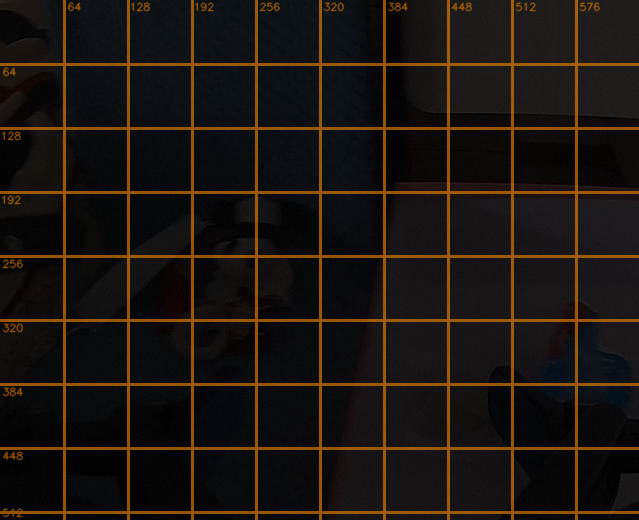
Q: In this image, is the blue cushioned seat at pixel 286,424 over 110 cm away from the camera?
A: no
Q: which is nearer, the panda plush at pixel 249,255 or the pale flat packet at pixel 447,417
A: The pale flat packet, by the look of it.
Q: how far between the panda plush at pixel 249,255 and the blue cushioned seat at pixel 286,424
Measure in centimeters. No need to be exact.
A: approx 17 cm
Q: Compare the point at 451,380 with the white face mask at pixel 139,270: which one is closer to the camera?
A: The point at 451,380 is closest.
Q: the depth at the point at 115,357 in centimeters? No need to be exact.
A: Approximately 54 cm.
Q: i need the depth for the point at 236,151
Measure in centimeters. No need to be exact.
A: Close to 57 cm.
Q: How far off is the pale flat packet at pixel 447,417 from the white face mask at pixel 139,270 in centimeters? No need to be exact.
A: Looks like 36 cm.
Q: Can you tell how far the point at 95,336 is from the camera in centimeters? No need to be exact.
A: That's 57 cm.
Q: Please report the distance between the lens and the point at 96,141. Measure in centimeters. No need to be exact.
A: I'd say 59 cm.
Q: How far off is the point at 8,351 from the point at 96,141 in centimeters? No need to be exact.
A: I'd say 26 cm.
